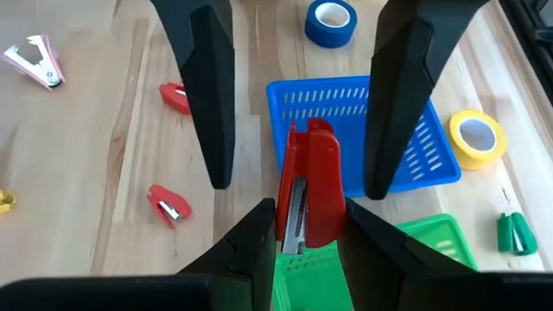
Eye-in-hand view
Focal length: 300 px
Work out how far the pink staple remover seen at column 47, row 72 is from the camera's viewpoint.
30.9cm
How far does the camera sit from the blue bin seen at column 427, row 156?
28.2cm
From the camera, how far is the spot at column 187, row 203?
26.8cm
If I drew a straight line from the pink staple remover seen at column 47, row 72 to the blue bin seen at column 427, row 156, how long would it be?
38.8cm
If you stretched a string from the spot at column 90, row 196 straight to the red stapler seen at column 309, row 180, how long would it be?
25.5cm
